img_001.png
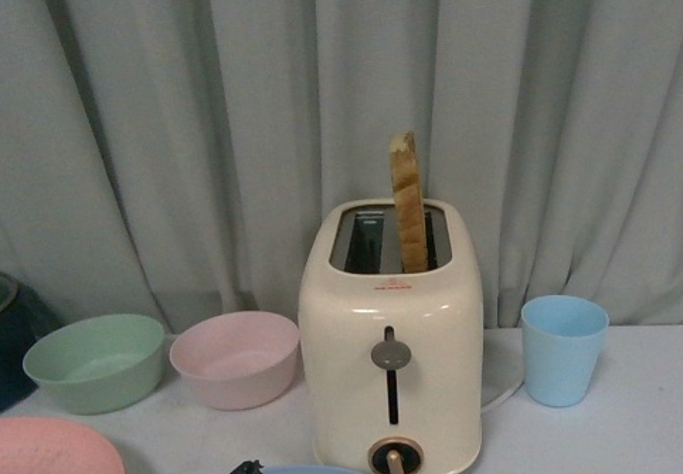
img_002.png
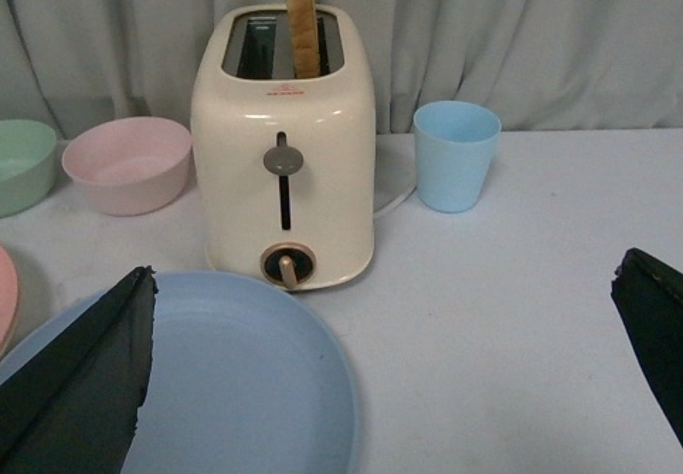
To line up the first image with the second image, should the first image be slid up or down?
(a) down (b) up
(b) up
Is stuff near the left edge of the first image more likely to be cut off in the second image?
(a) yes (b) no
(a) yes
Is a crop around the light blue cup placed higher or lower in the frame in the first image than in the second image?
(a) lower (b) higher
(a) lower
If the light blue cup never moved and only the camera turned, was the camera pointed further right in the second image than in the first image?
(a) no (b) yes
(b) yes
